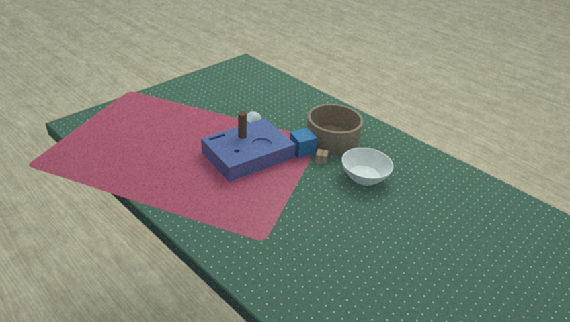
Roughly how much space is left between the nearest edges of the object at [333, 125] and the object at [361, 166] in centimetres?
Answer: 3 cm
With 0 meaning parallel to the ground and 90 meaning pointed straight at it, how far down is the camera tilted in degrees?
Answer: 37°
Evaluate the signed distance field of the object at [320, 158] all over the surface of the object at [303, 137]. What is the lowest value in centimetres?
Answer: 1 cm
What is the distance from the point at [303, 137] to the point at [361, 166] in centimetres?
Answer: 12 cm
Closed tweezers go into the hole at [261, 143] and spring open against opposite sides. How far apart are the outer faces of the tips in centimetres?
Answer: 4 cm
